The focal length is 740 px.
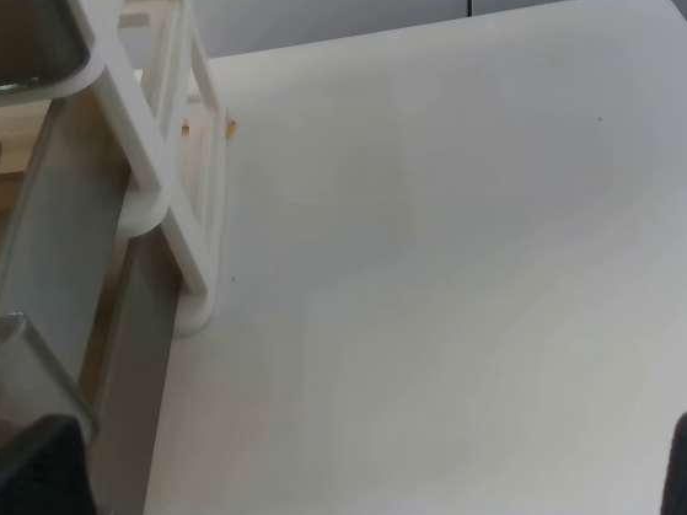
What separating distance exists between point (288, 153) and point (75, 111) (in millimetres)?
230

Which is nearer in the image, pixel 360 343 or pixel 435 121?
pixel 360 343

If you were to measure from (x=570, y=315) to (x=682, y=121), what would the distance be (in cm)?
18.9

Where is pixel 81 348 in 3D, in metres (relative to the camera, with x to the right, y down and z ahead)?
(-0.113, 0.039, 0.322)

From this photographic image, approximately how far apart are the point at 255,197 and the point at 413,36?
21.7cm

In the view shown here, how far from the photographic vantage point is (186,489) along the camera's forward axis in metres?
0.394

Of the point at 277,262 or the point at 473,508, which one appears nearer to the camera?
the point at 473,508

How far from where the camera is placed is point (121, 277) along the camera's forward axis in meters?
0.382

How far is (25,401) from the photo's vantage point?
0.277m

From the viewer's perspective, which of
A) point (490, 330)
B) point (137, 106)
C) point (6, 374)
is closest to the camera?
point (6, 374)

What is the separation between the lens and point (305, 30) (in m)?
0.755

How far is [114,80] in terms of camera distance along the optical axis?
1.113 ft

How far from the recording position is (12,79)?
11.96 inches

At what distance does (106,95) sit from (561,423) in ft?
0.909

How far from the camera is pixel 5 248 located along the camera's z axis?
276 mm

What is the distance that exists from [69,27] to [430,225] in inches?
10.42

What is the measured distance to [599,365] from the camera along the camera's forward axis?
0.407 m

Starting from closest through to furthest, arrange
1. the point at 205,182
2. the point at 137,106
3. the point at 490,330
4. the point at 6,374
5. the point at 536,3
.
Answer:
the point at 6,374 → the point at 137,106 → the point at 490,330 → the point at 205,182 → the point at 536,3

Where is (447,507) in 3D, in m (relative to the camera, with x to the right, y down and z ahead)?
(0.052, 0.123, 0.369)

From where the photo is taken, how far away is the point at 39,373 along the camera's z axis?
0.277 meters

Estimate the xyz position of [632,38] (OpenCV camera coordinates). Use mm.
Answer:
(228, -173, 588)

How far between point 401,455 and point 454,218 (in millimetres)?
170

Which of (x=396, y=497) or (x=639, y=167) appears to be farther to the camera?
(x=639, y=167)
